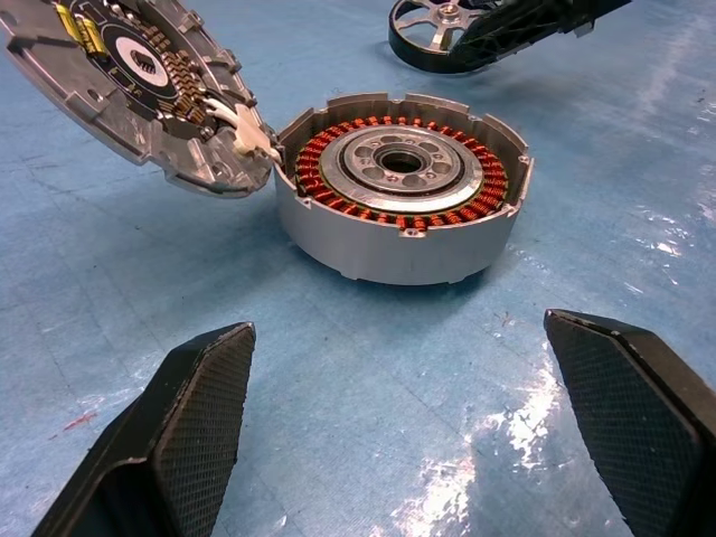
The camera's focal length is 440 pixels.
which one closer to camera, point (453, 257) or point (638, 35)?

point (453, 257)

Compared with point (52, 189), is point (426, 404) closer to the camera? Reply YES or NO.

YES

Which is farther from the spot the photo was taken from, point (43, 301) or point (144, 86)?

point (43, 301)

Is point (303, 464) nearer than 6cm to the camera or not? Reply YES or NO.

NO

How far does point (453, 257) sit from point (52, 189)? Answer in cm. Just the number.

16.8

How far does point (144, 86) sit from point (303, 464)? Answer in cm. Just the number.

10.8

